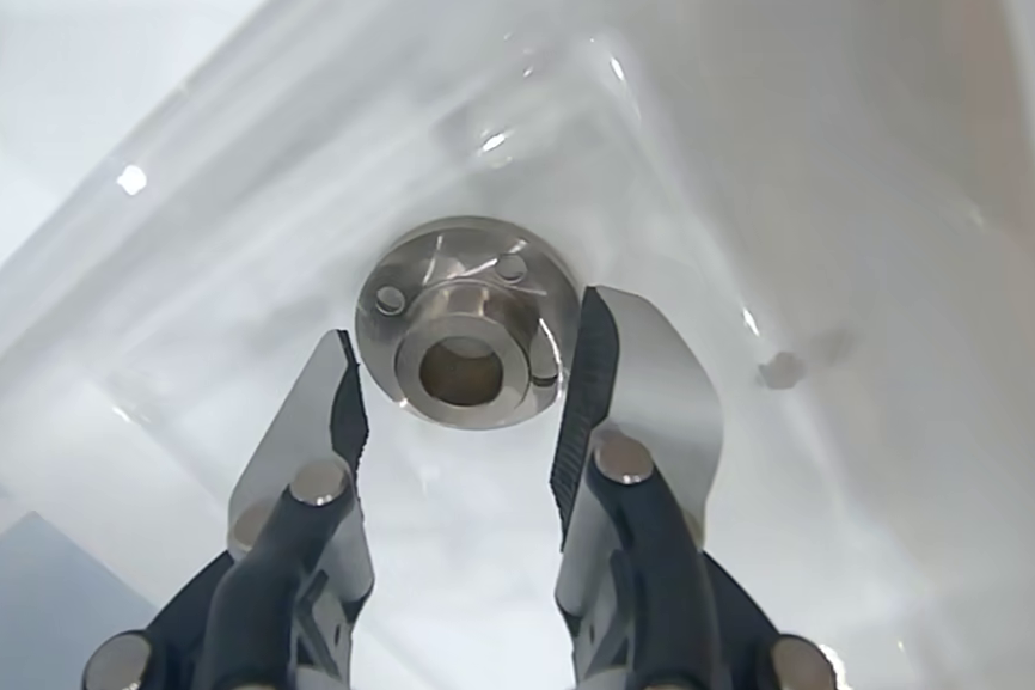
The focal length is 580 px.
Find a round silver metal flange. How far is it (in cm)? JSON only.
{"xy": [470, 307], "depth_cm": 12.6}
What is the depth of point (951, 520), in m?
0.176
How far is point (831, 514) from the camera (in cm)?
18.2
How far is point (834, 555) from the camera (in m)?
0.190
